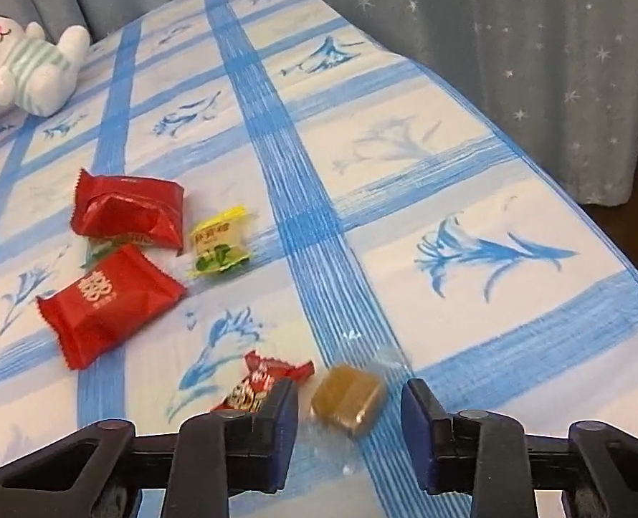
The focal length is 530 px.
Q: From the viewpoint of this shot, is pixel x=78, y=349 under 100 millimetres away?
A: nope
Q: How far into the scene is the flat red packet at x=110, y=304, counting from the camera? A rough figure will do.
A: It's roughly 23 centimetres from the lens.
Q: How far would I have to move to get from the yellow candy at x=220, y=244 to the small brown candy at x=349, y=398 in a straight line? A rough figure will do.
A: Around 11 centimetres, point to point.
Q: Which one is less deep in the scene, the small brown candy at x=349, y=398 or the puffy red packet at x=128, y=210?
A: It looks like the small brown candy is nearer.
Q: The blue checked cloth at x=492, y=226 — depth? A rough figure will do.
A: 22 centimetres.
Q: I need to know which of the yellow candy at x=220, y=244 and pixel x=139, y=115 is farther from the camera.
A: That would be pixel x=139, y=115.
